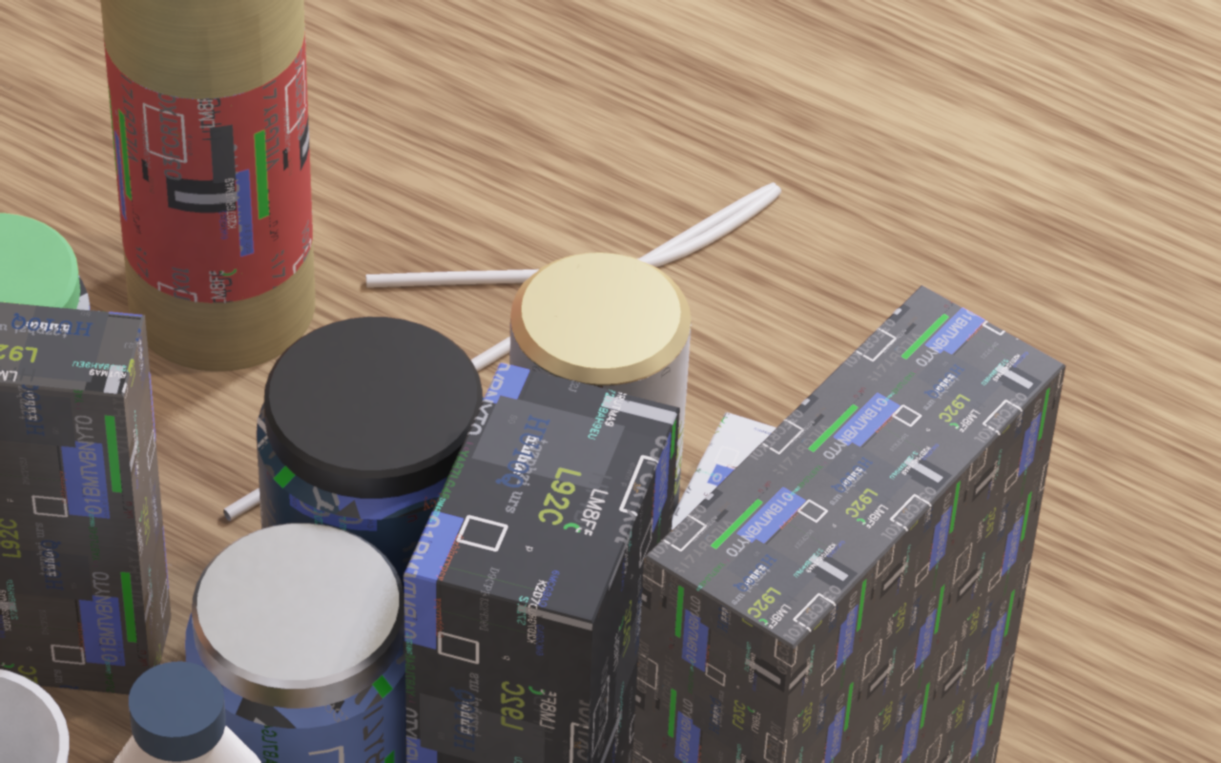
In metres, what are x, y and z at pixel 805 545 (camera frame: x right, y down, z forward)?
(0.061, 0.051, 1.174)

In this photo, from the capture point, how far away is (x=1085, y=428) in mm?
1506

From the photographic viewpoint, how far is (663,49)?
1.649m

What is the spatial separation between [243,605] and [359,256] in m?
0.298

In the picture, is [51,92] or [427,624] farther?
[51,92]

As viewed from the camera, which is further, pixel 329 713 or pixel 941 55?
pixel 941 55

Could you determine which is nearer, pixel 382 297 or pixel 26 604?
pixel 26 604

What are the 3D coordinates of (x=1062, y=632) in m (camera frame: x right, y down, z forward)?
(0.172, 0.096, 1.435)

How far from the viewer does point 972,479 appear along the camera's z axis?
3.963 feet

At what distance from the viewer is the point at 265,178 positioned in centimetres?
144.3

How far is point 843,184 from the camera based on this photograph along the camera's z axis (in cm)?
159.5

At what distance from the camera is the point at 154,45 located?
4.546 feet

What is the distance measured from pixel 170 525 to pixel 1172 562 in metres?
0.389

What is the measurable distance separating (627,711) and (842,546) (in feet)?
0.637

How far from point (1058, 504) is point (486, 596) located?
0.326m

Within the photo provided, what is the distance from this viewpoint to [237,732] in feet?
4.235

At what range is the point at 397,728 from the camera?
1313mm
